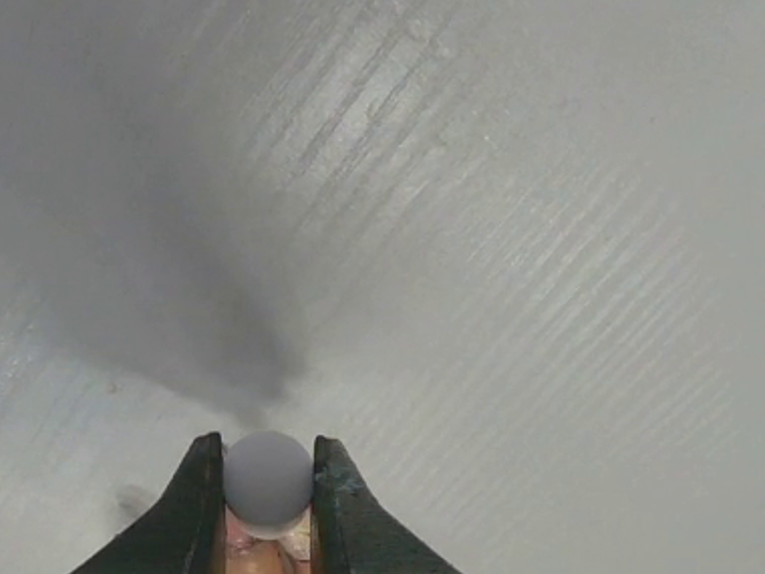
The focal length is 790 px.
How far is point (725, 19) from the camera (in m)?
0.133
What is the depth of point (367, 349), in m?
0.157
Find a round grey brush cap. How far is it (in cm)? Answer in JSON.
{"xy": [266, 464], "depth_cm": 13.1}
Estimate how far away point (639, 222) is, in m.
0.152
